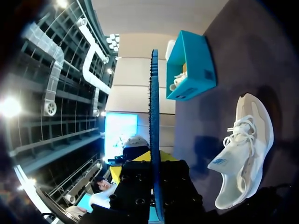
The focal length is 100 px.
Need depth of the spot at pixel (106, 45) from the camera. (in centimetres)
420 cm
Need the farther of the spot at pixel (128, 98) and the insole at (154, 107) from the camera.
the spot at pixel (128, 98)
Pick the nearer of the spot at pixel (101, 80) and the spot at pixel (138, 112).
the spot at pixel (138, 112)
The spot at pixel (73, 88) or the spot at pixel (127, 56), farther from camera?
the spot at pixel (73, 88)
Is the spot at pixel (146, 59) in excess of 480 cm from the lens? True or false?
false
